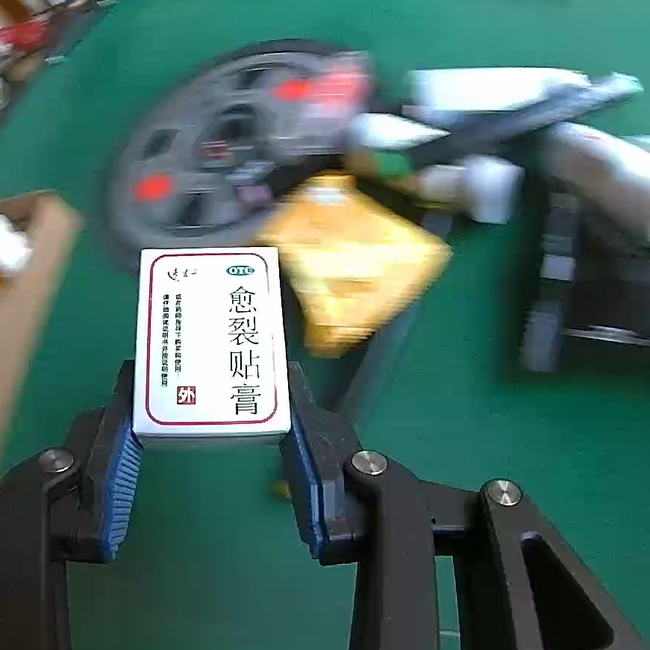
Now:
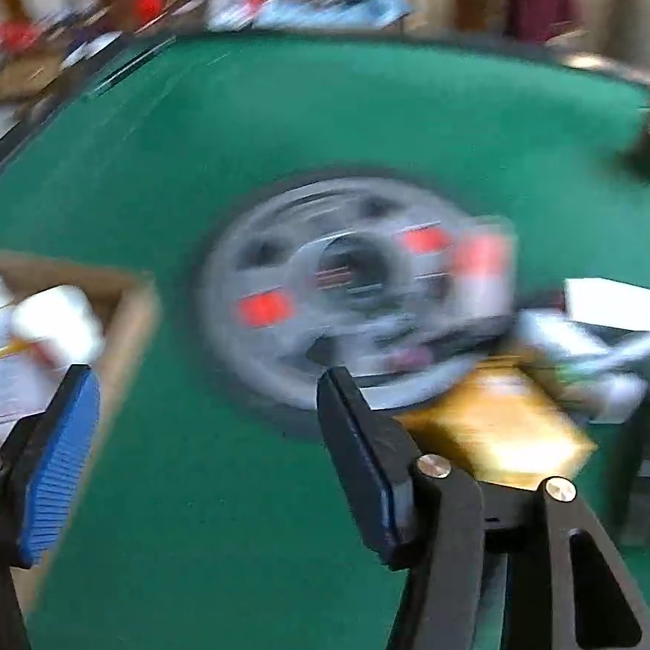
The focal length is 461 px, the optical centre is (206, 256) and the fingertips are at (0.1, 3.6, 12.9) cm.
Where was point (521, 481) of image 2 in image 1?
[343, 289]
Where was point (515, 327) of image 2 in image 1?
[348, 136]
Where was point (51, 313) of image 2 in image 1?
out of view
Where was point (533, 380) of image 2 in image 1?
[379, 189]
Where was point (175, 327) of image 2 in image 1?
[92, 222]
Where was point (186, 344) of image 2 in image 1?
[101, 233]
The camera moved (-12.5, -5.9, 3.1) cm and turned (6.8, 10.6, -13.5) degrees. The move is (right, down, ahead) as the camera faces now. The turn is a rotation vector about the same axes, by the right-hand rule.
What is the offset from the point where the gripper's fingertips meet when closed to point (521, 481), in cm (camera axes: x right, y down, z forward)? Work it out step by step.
In image 1: (343, 289)
Lens distortion: too large to triangulate
Depth by eye: about 15.7 cm
Right of the camera: about 14.6 cm
Down from the camera: about 10.4 cm
From the fingertips = (right, down, depth) - fingertips = (14.6, 10.4, 15.7) - (0.1, 3.6, 12.9) = (14.5, 6.8, 2.8) cm
Between the fingers? no
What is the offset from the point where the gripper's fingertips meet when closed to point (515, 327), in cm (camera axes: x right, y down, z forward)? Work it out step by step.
In image 1: (348, 136)
Lens distortion: too large to triangulate
Depth by eye: about 22.3 cm
Right of the camera: about 18.1 cm
Down from the camera: about 4.1 cm
From the fingertips = (right, down, depth) - fingertips = (18.1, 4.1, 22.3) - (0.1, 3.6, 12.9) = (18.0, 0.5, 9.4) cm
Between the fingers? no
